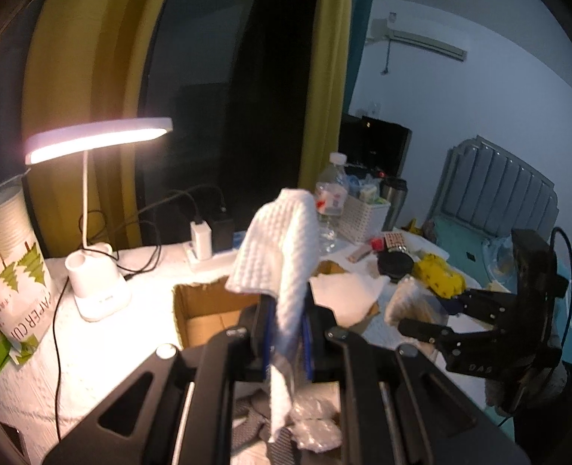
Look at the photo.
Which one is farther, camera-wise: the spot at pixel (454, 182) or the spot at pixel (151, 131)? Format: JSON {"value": "spot at pixel (454, 182)"}
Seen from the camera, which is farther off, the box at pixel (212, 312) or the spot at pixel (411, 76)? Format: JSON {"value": "spot at pixel (411, 76)"}
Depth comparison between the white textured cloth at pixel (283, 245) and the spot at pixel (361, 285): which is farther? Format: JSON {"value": "spot at pixel (361, 285)"}
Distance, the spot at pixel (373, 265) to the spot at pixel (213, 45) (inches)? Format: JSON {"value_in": 35}
